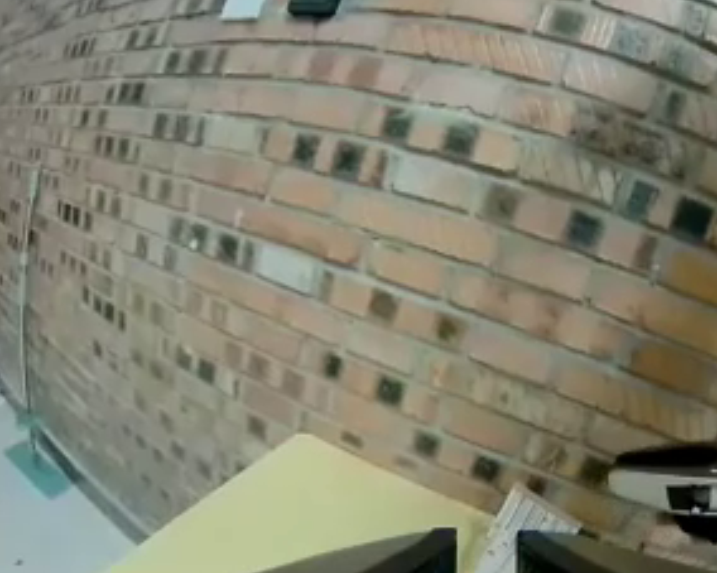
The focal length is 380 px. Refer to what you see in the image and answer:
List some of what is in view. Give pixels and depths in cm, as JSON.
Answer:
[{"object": "holder", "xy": [531, 513], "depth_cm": 34.7}]

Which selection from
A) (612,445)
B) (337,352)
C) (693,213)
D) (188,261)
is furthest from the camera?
(188,261)

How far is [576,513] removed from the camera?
427 millimetres

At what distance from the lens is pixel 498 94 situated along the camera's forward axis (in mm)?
443

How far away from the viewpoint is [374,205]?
539 millimetres

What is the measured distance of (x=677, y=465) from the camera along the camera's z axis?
200 millimetres

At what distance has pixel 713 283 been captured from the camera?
328mm

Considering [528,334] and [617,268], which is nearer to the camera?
[617,268]

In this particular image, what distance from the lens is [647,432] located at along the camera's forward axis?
0.37 m

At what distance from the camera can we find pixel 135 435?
0.93 meters

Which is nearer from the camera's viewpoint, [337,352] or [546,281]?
[546,281]

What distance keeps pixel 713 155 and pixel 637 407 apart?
0.34 m

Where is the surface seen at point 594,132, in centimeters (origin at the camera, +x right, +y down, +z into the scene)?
(26.7, -19.8, 39.0)

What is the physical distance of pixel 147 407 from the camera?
0.87 metres

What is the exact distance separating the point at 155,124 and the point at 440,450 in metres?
0.81

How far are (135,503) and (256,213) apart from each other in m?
0.97

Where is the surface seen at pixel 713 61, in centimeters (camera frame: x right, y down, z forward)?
(39.3, -30.2, 30.7)

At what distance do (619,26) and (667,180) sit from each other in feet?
0.68
